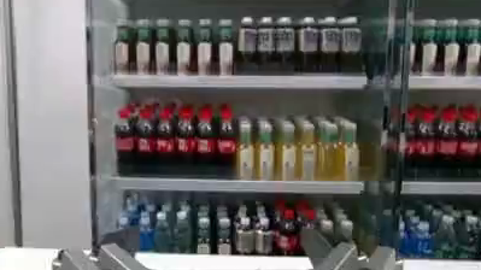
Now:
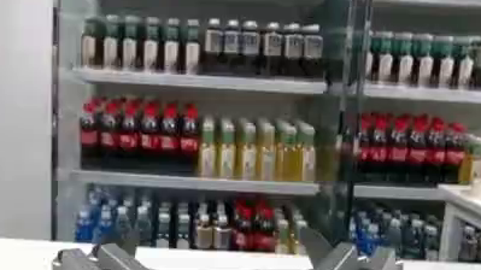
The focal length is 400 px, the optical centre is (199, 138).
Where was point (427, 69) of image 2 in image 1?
[475, 56]
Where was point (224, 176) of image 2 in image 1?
[264, 177]
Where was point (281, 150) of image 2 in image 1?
[322, 148]
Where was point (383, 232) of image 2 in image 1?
[435, 229]
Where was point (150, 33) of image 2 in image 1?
[182, 35]
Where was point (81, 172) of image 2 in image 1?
[119, 179]
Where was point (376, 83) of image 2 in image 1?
[421, 74]
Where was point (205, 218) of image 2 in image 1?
[246, 221]
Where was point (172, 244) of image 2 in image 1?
[214, 249]
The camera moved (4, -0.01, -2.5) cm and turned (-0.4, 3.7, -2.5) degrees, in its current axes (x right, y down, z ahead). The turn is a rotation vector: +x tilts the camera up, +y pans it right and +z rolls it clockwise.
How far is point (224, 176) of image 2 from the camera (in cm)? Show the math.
Same point in image 1: (264, 177)
Lens distortion: small
Corrected for the turn = (264, 177) rotated by (0.4, -3.7, 2.5) degrees = (236, 176)
Parallax in x = 236 - 224 = 12 px
Pixels from centre = 236 - 199 = 37 px
Depth = (focal length * move right - pixels from centre * move ahead) / parallax = (400 * 4 - 37 * (-2.5)) / 12 = (1600 - (-92.5)) / 12 = 1692.5 / 12 = 141.0 cm
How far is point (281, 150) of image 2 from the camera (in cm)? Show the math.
Same point in image 1: (322, 148)
Lens distortion: small
Corrected for the turn = (322, 148) rotated by (0.4, -3.7, 2.5) degrees = (294, 150)
Parallax in x = 294 - 281 = 13 px
Pixels from centre = 294 - 199 = 95 px
Depth = (focal length * move right - pixels from centre * move ahead) / parallax = (400 * 4 - 95 * (-2.5)) / 13 = (1600 - (-237.5)) / 13 = 1837.5 / 13 = 141.3 cm
